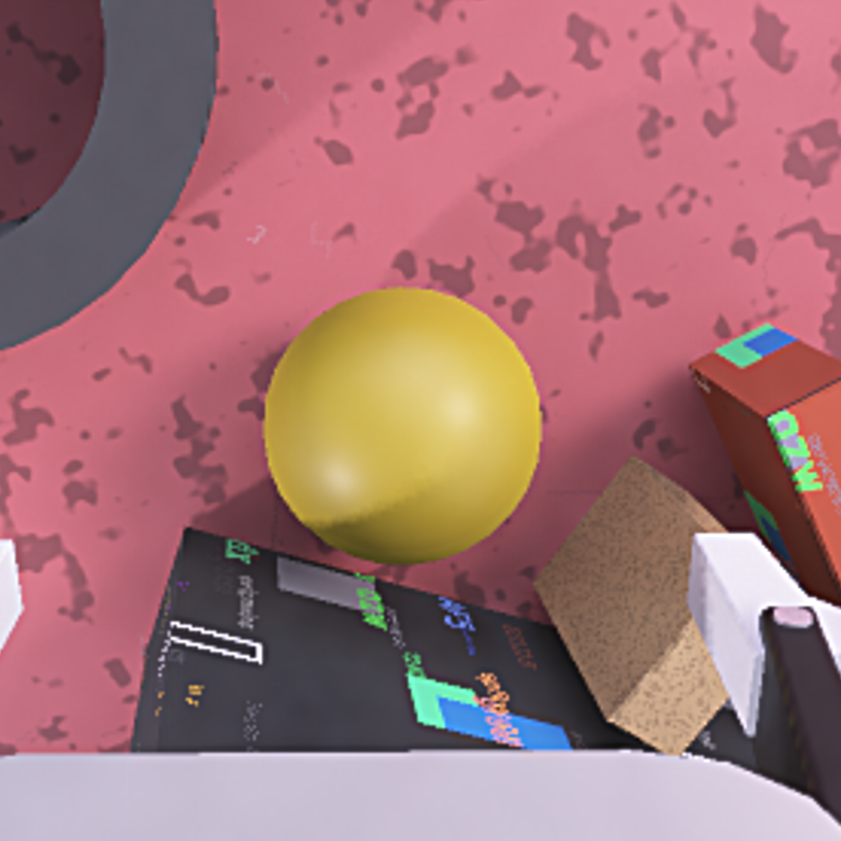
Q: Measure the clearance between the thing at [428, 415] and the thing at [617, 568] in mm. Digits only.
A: 29
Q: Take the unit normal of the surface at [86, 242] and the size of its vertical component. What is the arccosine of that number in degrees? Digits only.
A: 0
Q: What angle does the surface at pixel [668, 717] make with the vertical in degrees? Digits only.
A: 90
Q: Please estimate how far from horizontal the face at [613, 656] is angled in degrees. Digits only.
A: 90
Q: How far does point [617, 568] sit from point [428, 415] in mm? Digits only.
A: 67
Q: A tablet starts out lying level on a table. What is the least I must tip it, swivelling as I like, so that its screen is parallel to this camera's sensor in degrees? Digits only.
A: 18
